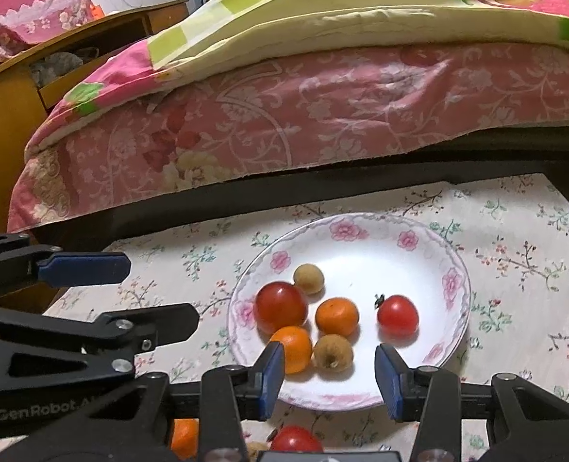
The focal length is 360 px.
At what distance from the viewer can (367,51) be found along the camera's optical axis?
0.318 meters

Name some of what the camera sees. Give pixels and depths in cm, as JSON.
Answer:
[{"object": "floral cloth", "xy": [543, 270], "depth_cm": 24.2}]

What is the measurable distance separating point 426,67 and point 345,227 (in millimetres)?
172

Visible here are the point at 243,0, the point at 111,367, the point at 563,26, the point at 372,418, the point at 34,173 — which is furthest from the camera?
the point at 34,173

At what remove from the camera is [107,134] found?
0.406m

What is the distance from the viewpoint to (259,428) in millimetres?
223

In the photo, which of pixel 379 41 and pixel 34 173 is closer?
pixel 379 41

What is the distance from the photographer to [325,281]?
301 mm

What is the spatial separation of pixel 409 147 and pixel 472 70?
100 mm

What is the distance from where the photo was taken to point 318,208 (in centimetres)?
38.3

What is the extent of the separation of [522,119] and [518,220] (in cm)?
10.2

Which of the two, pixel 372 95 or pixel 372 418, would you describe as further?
pixel 372 95

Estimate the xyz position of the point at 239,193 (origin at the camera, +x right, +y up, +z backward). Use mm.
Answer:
(-50, 42, -398)

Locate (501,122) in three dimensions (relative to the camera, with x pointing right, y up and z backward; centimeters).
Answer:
(20.5, 11.1, -29.4)

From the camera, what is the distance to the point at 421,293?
0.847 feet

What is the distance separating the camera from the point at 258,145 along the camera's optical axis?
0.365 m

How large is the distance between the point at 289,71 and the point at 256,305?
0.229m

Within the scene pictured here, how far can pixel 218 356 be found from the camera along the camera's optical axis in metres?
0.282
